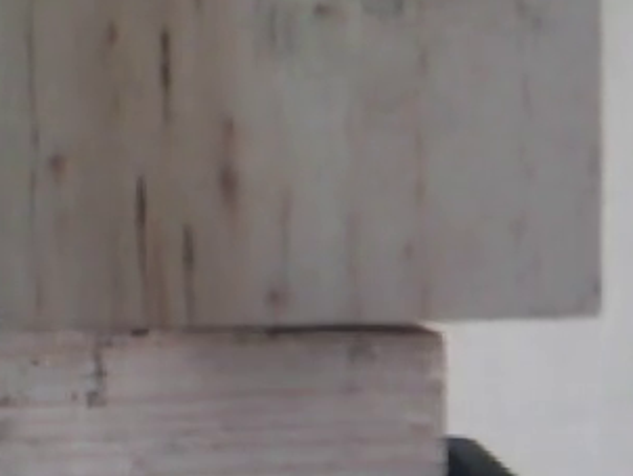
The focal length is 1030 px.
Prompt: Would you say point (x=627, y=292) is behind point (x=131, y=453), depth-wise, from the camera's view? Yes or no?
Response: yes

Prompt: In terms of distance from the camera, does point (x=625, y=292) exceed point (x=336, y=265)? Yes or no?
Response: yes

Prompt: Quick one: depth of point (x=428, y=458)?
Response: approx. 3.9 in

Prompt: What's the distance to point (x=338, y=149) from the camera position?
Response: approx. 3.4 in

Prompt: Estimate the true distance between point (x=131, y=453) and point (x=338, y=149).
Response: approx. 1.3 in

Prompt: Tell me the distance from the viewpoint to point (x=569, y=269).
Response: approx. 3.5 in

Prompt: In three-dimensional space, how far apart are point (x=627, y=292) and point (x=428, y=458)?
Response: approx. 3.0 in

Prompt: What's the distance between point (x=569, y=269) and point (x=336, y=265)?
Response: approx. 0.8 in

